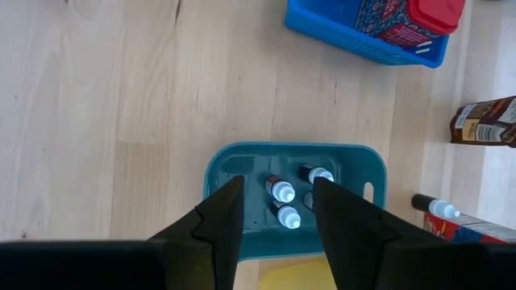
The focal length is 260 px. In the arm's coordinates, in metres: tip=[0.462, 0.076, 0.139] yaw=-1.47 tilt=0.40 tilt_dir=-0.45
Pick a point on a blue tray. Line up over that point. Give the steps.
Blue tray: pixel (251, 159)
Spot straight below the gripper: (235, 159)
Error right in the picture: about 0.016 m
Error up in the picture: about -0.001 m
Picture right, in the arm's axes = (cos(yaw), sin(yaw)) = (cos(-1.47), sin(-1.47)) = (0.101, -0.995)
Picture up, in the arm's axes = (-sin(yaw), cos(yaw)) = (0.995, 0.101)
Move = error right * picture right + error up * picture up = 0.016 * (0.101, -0.995) + (-0.001) * (0.995, 0.101) = (0.001, -0.016) m
Target = tip + move = (0.462, 0.076) + (0.001, -0.016) = (0.463, 0.060) m
Length of the move = sqrt(0.001^2 + (-0.016)^2) = 0.016 m
Lined up to begin with (within 0.02 m)? 0.016 < 0.02, so yes
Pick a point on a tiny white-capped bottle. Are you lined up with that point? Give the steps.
Tiny white-capped bottle: pixel (280, 189)
Spot straight below the gripper: (235, 159)
Error right in the picture: about 0.034 m
Error up in the picture: about -0.024 m
Picture right, in the arm's axes = (cos(yaw), sin(yaw)) = (cos(-1.47), sin(-1.47)) = (0.101, -0.995)
Picture up, in the arm's axes = (-sin(yaw), cos(yaw)) = (0.995, 0.101)
Move = error right * picture right + error up * picture up = 0.034 * (0.101, -0.995) + (-0.024) * (0.995, 0.101) = (-0.020, -0.036) m
Target = tip + move = (0.462, 0.076) + (-0.020, -0.036) = (0.442, 0.040) m
Length of the move = sqrt((-0.020)^2 + (-0.036)^2) = 0.041 m
Lined up (within 0.02 m)? 0.041 >= 0.02, so no
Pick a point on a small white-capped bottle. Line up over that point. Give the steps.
Small white-capped bottle: pixel (312, 170)
Spot straight below the gripper: (235, 159)
Error right in the picture: about 0.066 m
Error up in the picture: about -0.009 m
Picture right, in the arm's axes = (cos(yaw), sin(yaw)) = (cos(-1.47), sin(-1.47)) = (0.101, -0.995)
Picture up, in the arm's axes = (-sin(yaw), cos(yaw)) = (0.995, 0.101)
Move = error right * picture right + error up * picture up = 0.066 * (0.101, -0.995) + (-0.009) * (0.995, 0.101) = (-0.002, -0.067) m
Target = tip + move = (0.462, 0.076) + (-0.002, -0.067) = (0.460, 0.009) m
Length of the move = sqrt((-0.002)^2 + (-0.067)^2) = 0.067 m
Lined up to begin with (within 0.02 m)? 0.067 >= 0.02, so no
